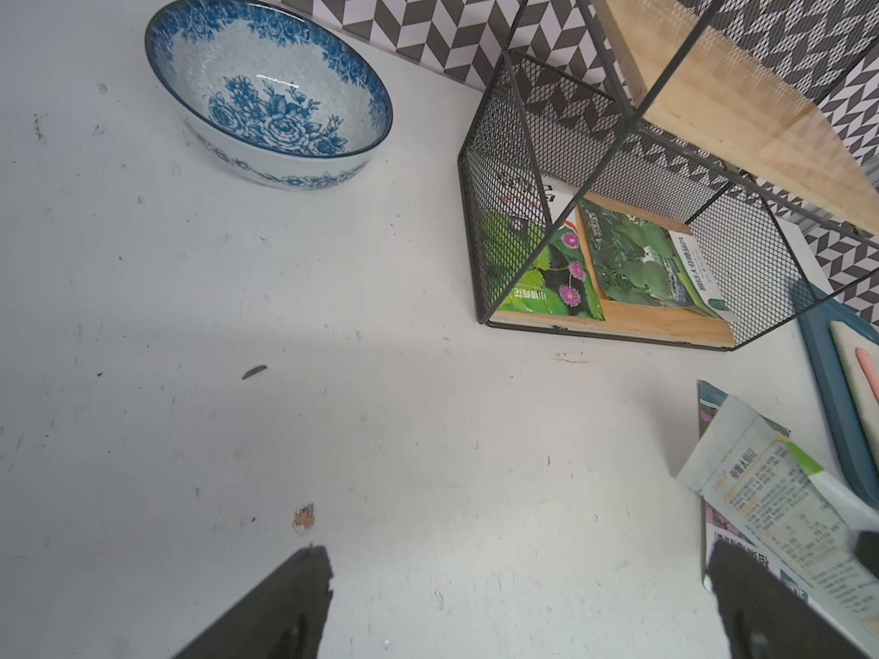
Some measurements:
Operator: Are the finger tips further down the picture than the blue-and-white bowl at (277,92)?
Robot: Yes.
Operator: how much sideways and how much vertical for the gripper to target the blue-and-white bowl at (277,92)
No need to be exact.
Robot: To point right at the blue-and-white bowl, I need to shift 6 inches to the left and 4 inches up.
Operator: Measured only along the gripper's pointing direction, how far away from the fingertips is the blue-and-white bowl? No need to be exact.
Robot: The approach depth from the fingertips to the blue-and-white bowl is about 9 inches.
